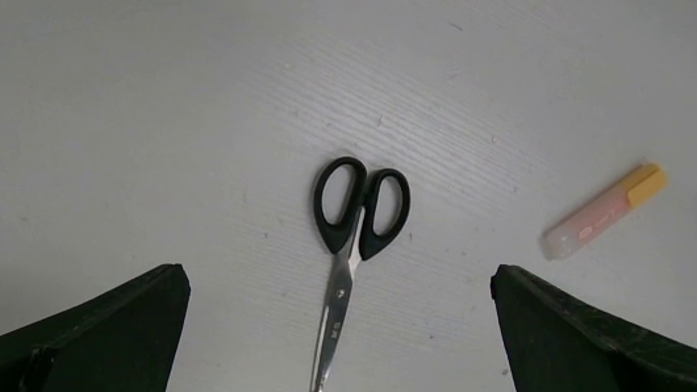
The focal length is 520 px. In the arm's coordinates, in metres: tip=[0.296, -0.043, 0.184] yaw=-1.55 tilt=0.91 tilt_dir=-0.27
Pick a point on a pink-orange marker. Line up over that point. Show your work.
Pink-orange marker: at (574, 232)
Spot straight below the gripper: (254, 239)
Offset right in the image ≈ 0.236 m
Offset up in the image ≈ -0.003 m
Image right, in the arm's axes = (cos(yaw), sin(yaw)) = (cos(-1.55), sin(-1.55)) = (0.021, -1.000)
Image up, in the arm's axes = (-sin(yaw), cos(yaw)) = (1.000, 0.021)
Move = offset right * image right + offset up * image up = 0.236 * (0.021, -1.000) + (-0.003) * (1.000, 0.021) = (0.002, -0.236) m
New position = tip + move = (0.296, -0.043) + (0.002, -0.236) = (0.298, -0.279) m
Length of the move = sqrt(0.002^2 + (-0.236)^2) = 0.236 m
Lined up before moving (within 0.02 m)? 0.236 >= 0.02, so no
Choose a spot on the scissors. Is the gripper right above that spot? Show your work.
Scissors: at (351, 238)
Spot straight below the gripper: (254, 239)
Offset right in the image ≈ 0.061 m
Offset up in the image ≈ -0.002 m
Image right, in the arm's axes = (cos(yaw), sin(yaw)) = (cos(-1.55), sin(-1.55)) = (0.021, -1.000)
Image up, in the arm's axes = (-sin(yaw), cos(yaw)) = (1.000, 0.021)
Move = offset right * image right + offset up * image up = 0.061 * (0.021, -1.000) + (-0.002) * (1.000, 0.021) = (-0.001, -0.061) m
New position = tip + move = (0.296, -0.043) + (-0.001, -0.061) = (0.295, -0.104) m
Length of the move = sqrt((-0.001)^2 + (-0.061)^2) = 0.061 m
Lined up (within 0.02 m)? 0.061 >= 0.02, so no
